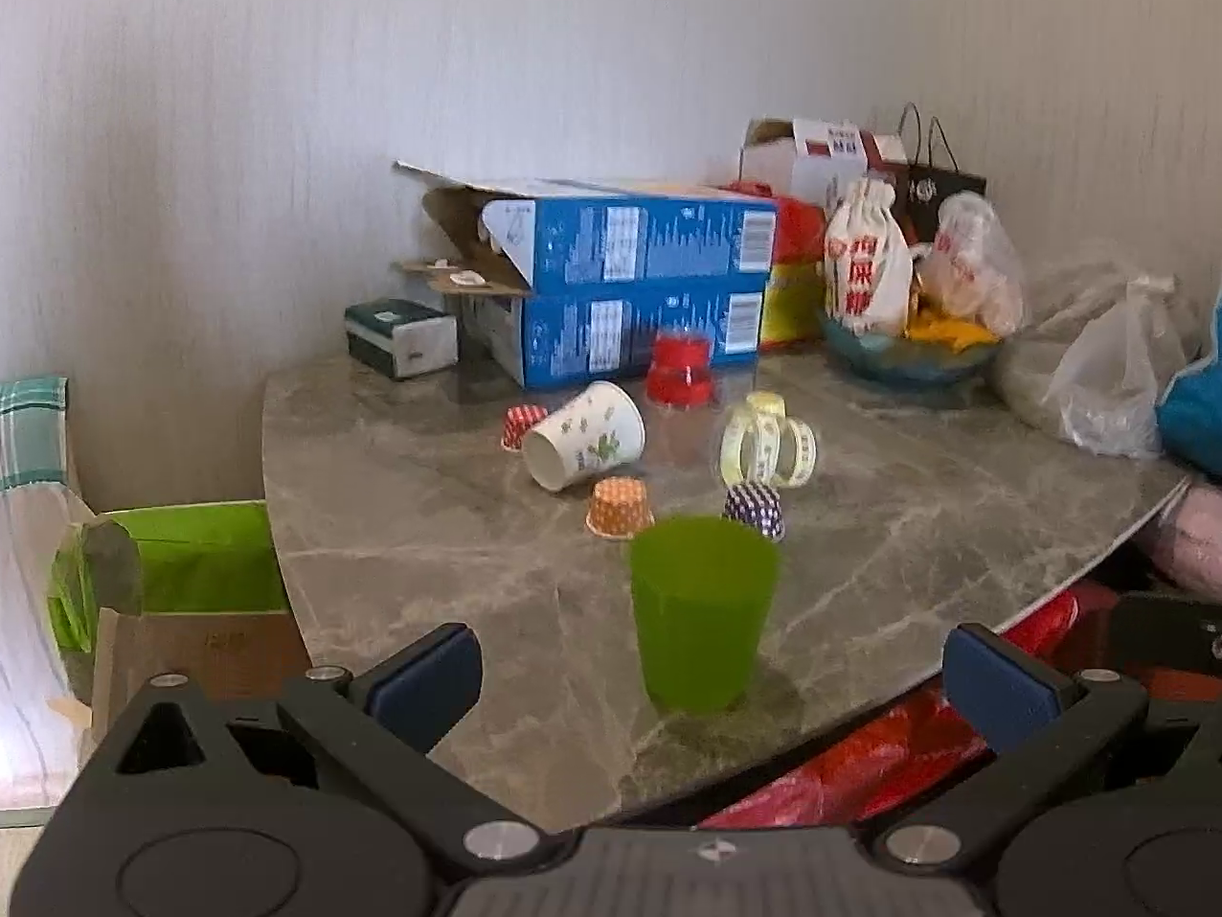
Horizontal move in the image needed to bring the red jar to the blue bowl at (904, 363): right.
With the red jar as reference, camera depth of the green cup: closer.
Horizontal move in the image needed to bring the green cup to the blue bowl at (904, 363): right.
